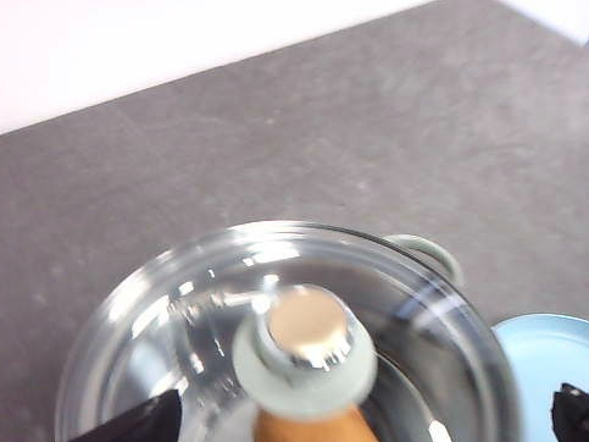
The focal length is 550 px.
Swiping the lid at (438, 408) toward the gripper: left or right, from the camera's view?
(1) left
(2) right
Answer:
(1) left
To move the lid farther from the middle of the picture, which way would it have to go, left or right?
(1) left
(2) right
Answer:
(2) right
